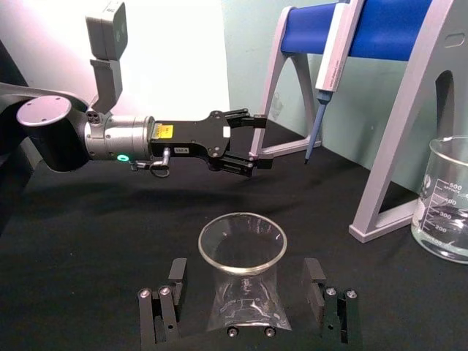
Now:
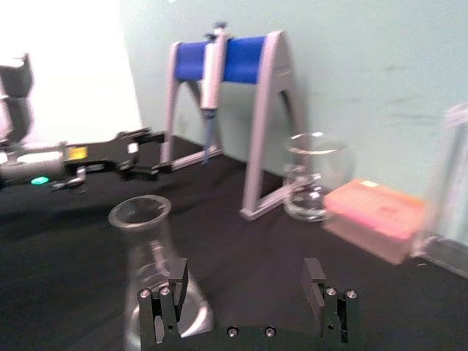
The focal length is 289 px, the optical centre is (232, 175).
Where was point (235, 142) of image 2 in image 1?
[341, 133]
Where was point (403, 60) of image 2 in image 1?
out of view
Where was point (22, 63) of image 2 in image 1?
[117, 17]
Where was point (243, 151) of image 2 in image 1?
[351, 146]
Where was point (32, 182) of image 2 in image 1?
[116, 158]
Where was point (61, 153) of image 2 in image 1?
[146, 130]
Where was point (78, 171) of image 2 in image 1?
[163, 152]
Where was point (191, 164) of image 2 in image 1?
[284, 154]
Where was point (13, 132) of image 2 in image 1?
[99, 101]
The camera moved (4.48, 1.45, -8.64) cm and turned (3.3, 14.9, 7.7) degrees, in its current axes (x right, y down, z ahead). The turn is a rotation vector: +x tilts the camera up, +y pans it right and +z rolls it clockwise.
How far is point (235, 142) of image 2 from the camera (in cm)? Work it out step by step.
In image 1: (341, 133)
Lens distortion: small
With the camera's turn undone = (341, 133) rotated by (-3.3, -14.9, -7.7) degrees = (256, 143)
Disparity in x = 256 - 235 = 21 px
Pixels from centre = 256 - 232 = 24 px
Depth = (focal length * move right - pixels from centre * move ahead) / disparity = (289 * 4.48 - 24 * (-8.64)) / 21 = (1294.72 - (-207.36)) / 21 = 1502.08 / 21 = 71.5 cm
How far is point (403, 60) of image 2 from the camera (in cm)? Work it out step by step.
In image 1: out of view, so can't triangulate
Depth ~ 36.2 cm
